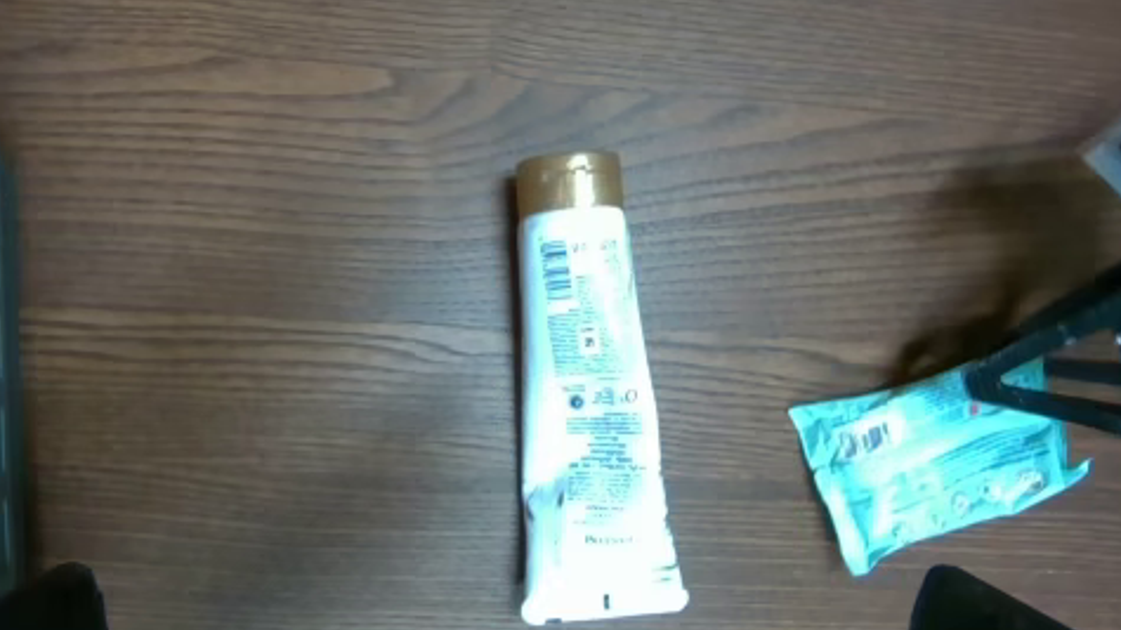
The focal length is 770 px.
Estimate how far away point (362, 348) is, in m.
0.36
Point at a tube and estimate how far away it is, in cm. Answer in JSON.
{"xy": [602, 567], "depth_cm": 34.0}
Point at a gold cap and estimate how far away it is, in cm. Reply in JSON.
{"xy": [572, 180], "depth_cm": 33.1}
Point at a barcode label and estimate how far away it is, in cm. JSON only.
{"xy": [555, 253], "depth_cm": 33.0}
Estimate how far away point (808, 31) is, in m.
0.39
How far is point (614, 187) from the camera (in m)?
0.34
